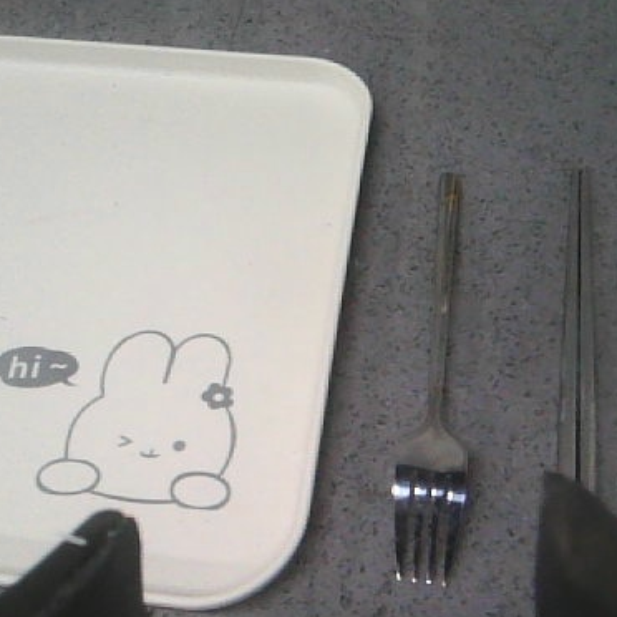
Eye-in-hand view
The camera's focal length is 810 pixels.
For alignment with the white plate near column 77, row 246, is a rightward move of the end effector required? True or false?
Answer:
false
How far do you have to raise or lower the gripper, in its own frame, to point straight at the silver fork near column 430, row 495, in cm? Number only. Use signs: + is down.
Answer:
7.4
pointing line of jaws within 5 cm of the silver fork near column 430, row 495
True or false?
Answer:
false
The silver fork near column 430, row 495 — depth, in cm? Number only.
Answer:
27.3
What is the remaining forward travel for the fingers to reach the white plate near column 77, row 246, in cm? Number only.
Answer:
23.7
